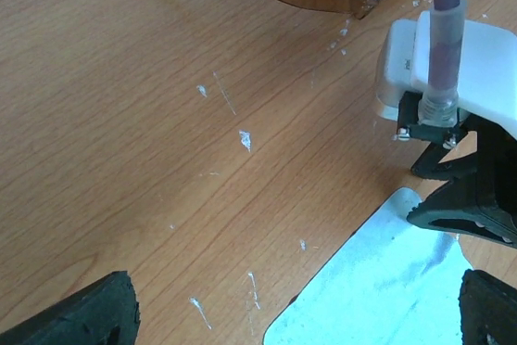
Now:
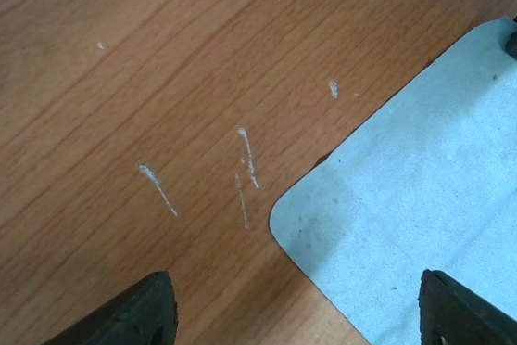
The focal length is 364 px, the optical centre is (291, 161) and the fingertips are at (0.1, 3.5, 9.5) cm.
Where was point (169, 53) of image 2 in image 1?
[209, 229]
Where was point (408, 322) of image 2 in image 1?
out of view
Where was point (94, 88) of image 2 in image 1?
[166, 252]
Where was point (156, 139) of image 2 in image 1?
[200, 281]
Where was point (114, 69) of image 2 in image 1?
[178, 240]
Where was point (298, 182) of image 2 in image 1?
[280, 316]
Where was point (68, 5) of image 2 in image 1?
[155, 204]
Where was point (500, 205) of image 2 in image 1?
[403, 318]
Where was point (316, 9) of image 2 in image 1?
[292, 198]
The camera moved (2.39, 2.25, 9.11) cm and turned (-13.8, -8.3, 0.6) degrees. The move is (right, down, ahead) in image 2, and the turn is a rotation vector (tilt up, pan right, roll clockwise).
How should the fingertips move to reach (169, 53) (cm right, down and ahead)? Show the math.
In image 1: (209, 229)
Lens distortion: small
With the camera's turn undone = (209, 229) rotated by (13.8, 8.3, -0.6) degrees = (264, 140)
Disparity in x = 264 - 169 = 95 px
Pixels from centre = 264 - 291 = -27 px
Depth = (focal length * move right - pixels from centre * move ahead) / disparity = (364 * 2.39 - (-27) * 9.11) / 95 = (869.96 - (-245.97)) / 95 = 1115.93 / 95 = 11.7 cm
Right of the camera = (x - centre x) * depth / focal length = (169 - 291) * 11.7 / 364 = -3.9 cm
Down from the camera = (y - centre y) * depth / focal length = (53 - 161) * 11.7 / 364 = -3.5 cm
Offset = (right, down, depth) - fingertips = (-3.9, -3.5, 11.7) - (0.1, 3.5, 9.5) = (-4.0, -7.0, 2.2) cm
Would closing now pinch that exact spot? no
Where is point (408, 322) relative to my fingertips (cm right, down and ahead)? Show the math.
In image 1: out of view, so can't triangulate
Depth by eye: about 13.2 cm
Right of the camera = (x - centre x) * depth / focal length = (408 - 291) * 13.2 / 364 = 4.2 cm
Down from the camera = (y - centre y) * depth / focal length = (322 - 161) * 13.2 / 364 = 5.8 cm
Offset = (right, down, depth) - fingertips = (4.2, 5.8, 13.2) - (0.1, 3.5, 9.5) = (4.1, 2.3, 3.7) cm
Would closing now pinch that exact spot? no
